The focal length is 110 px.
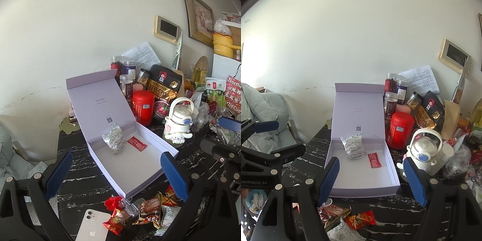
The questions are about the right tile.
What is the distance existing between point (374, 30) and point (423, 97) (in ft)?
1.48

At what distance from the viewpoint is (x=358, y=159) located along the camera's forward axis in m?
0.43

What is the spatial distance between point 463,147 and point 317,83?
0.84 metres

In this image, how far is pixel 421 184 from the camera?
62 millimetres

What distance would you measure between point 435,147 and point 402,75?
417mm

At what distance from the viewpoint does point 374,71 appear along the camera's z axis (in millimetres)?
586

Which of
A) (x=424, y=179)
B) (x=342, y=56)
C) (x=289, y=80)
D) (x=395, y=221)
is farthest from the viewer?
(x=289, y=80)

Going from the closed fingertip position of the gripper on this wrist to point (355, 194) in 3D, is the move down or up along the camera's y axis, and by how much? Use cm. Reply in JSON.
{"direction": "down", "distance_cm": 16.6}

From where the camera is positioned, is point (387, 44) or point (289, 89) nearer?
point (387, 44)

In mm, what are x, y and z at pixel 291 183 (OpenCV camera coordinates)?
(-250, 212, 298)

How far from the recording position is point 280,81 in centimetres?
74.4

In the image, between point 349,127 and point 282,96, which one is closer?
point 349,127

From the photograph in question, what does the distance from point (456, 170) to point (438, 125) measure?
0.19m

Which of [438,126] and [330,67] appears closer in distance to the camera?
[438,126]

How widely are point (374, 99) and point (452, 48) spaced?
0.56 metres

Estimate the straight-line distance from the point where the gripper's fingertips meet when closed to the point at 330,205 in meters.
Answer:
0.22

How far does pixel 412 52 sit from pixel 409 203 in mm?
675

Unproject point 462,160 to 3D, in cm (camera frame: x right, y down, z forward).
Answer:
(35.4, 13.4, 26.5)

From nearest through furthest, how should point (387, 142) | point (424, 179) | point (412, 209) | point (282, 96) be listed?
point (424, 179) → point (412, 209) → point (387, 142) → point (282, 96)

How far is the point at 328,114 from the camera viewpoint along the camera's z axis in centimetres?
77.2

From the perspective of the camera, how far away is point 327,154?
1.232 feet

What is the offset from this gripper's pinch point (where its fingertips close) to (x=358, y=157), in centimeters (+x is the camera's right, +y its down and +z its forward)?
(-2.3, 10.1, 30.7)

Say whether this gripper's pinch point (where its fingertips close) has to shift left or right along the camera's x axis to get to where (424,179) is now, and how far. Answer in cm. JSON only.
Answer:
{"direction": "right", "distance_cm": 3.4}

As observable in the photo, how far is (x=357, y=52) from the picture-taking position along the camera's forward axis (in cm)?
55.7

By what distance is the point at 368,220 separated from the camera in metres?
0.20

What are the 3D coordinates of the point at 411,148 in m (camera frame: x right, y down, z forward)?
(0.149, 0.084, 0.310)

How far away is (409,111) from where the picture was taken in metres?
0.53
